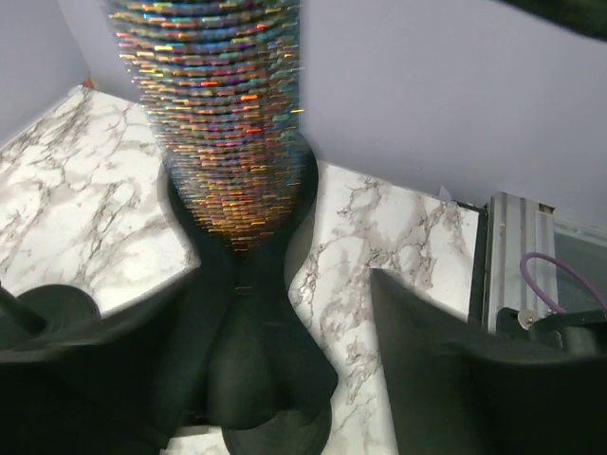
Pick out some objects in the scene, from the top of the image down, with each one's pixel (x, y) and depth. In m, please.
- silver aluminum profile: [518, 227], 0.553 m
- black round base: [62, 306], 0.407 m

